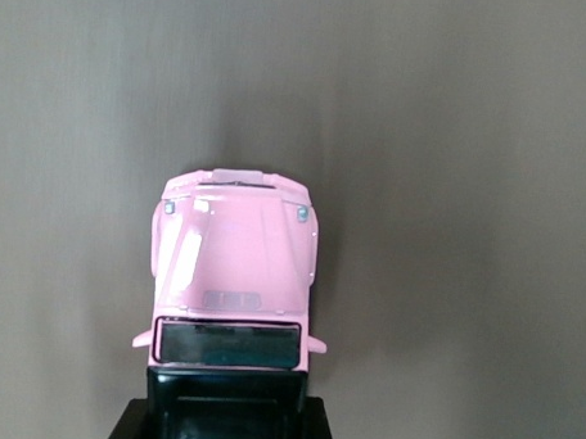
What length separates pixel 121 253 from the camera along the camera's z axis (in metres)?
0.160

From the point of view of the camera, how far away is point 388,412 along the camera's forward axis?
17.8cm

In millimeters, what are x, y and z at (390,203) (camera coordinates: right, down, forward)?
(32, -5, 167)

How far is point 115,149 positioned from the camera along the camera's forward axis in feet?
0.509

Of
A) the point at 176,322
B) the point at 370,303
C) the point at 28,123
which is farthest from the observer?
the point at 370,303

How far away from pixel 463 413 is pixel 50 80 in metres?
0.180

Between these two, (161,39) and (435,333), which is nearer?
(161,39)

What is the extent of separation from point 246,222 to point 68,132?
6.8 cm

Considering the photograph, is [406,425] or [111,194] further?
[406,425]

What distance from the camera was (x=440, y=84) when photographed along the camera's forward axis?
16.4 cm

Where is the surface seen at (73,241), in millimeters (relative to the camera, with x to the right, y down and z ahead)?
(-72, 7, 157)

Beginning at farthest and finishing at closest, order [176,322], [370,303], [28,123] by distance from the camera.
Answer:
[370,303], [28,123], [176,322]

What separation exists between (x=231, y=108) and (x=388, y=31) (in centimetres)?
5.5

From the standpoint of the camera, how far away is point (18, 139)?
0.151 meters

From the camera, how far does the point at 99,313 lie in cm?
16.2

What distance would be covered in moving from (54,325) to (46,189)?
4.6 centimetres

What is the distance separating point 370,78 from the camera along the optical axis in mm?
161

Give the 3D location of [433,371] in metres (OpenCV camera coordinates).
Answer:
(0.049, 0.054, 0.177)

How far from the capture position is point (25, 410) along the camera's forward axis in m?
0.163

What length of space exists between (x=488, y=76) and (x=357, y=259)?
72 millimetres

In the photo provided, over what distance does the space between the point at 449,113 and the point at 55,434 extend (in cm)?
17.2

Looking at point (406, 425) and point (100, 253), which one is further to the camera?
point (406, 425)

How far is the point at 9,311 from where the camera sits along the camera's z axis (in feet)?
0.519
